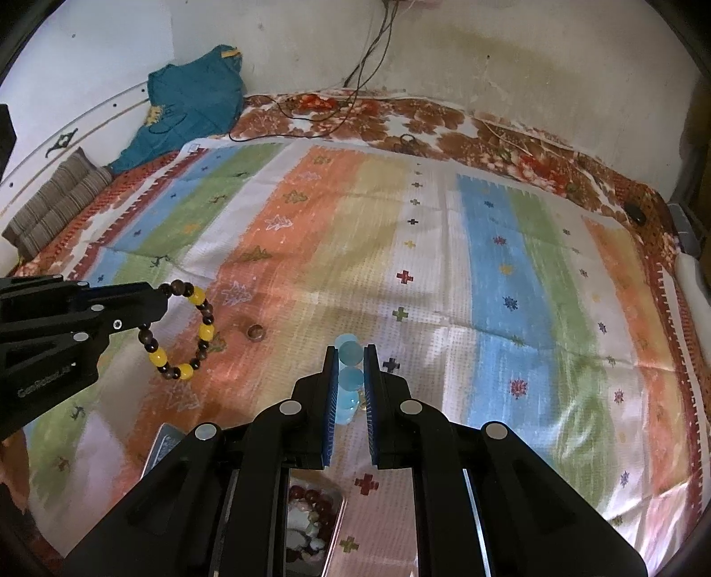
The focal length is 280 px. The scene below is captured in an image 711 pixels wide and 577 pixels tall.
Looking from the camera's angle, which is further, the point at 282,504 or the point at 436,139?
the point at 436,139

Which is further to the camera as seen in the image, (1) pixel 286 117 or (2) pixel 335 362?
(1) pixel 286 117

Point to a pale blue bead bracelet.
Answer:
[346,377]

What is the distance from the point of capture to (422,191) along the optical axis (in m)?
0.450

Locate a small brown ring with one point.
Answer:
(255,331)

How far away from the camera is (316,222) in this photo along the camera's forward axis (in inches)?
15.03

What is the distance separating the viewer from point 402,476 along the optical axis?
0.183 meters

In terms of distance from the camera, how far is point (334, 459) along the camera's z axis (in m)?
0.197

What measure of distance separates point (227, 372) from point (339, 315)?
5.13 inches

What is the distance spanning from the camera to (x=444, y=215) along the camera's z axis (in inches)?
16.03

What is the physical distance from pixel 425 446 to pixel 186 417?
24.1 centimetres

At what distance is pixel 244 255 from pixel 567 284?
1.559 ft

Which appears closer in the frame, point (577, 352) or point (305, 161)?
point (577, 352)

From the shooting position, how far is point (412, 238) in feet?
1.197

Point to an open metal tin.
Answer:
(155, 453)

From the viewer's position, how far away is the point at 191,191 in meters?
0.440

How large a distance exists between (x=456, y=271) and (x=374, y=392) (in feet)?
0.915

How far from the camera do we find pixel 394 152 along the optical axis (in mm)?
560

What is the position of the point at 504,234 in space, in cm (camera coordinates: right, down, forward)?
(23.9, -8.7, 39.1)

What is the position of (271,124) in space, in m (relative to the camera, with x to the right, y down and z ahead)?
(-0.235, -0.461, 0.647)
